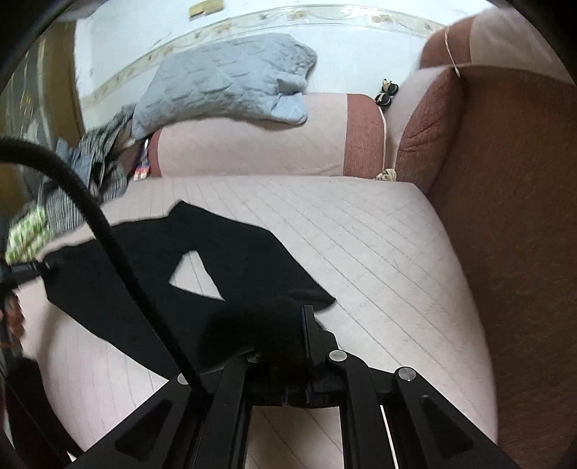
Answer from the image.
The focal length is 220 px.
Input: How much distance separates the camera from the pink bolster at (252, 144) in inches?
Output: Around 21.7 in
Input: Estimate the true distance between point (341, 132) and the light blue quilted blanket at (224, 79). In inches, please.
Output: Around 14.0 in
Input: Less than 6 in from the camera: is that where the pants at (152, 253) is?
Output: Nope
Input: How distant is the pink bolster at (252, 144) from point (243, 235) in inches?
Output: Around 13.8 in
Input: what's the real distance the pants at (152, 253) to point (375, 300)
In inches, please.
Output: Around 13.2 in
